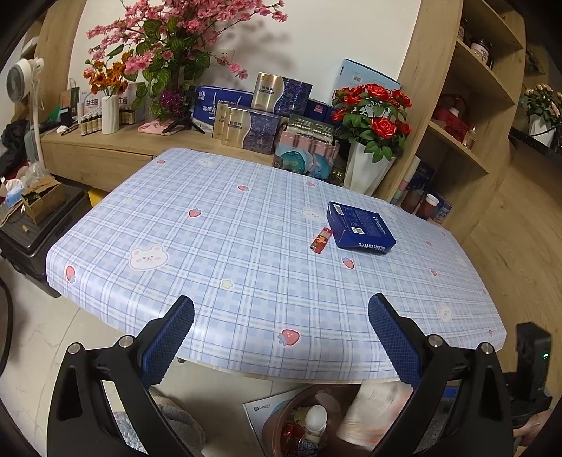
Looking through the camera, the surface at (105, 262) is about 25.9 cm away.
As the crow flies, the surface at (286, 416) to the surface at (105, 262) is 40.9 cm.
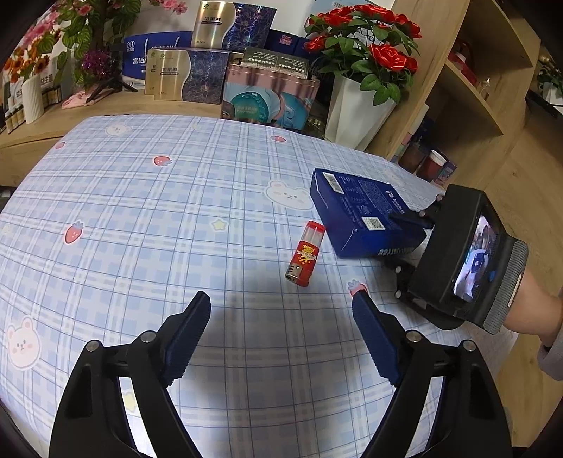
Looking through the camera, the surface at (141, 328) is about 13.4 cm away.
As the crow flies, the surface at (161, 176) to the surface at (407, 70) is 57.4 cm.
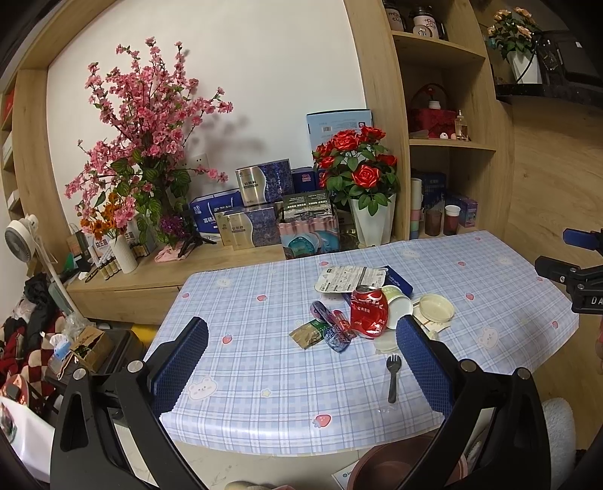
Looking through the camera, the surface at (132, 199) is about 64.8 cm away.
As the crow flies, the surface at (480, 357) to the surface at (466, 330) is 7.9 cm.
